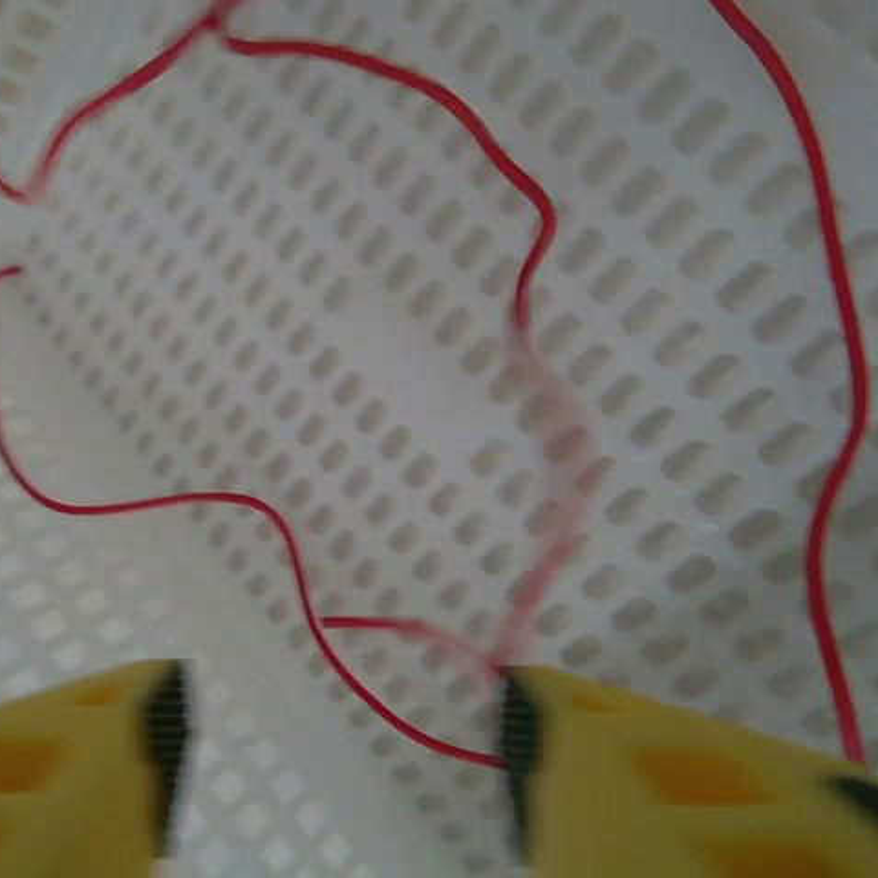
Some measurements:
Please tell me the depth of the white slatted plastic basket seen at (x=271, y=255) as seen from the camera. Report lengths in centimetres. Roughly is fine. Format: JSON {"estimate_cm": 19}
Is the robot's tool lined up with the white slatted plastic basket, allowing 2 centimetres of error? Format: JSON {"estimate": false}
